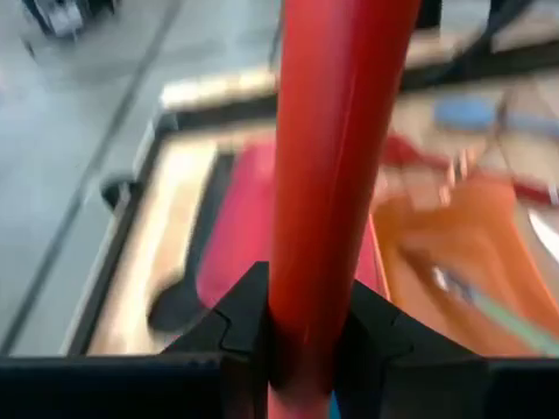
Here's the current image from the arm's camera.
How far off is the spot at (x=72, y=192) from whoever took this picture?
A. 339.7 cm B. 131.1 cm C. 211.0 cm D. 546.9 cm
C

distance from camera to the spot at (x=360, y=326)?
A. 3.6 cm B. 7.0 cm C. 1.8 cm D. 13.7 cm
B

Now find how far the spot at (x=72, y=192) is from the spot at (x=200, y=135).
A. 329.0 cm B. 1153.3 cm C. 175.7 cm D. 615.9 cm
C

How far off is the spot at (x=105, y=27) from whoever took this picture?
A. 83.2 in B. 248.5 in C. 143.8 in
C

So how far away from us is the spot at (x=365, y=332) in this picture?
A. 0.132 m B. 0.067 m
B

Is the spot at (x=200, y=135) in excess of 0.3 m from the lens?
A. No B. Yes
B

